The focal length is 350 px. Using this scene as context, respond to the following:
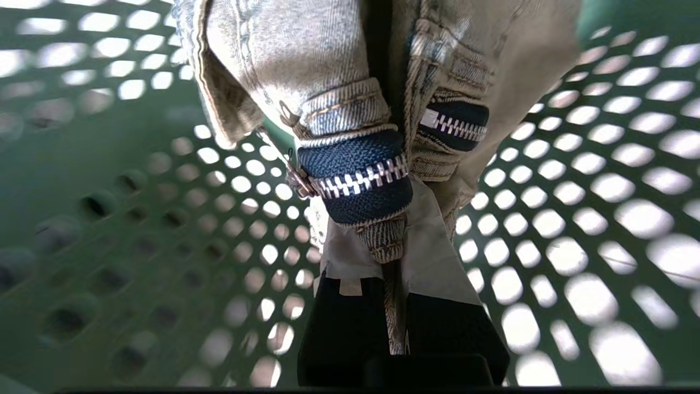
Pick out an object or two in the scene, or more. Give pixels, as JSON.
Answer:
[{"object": "denim garment", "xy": [339, 82]}, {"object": "zipper", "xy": [363, 180]}]

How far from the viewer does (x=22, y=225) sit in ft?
0.671
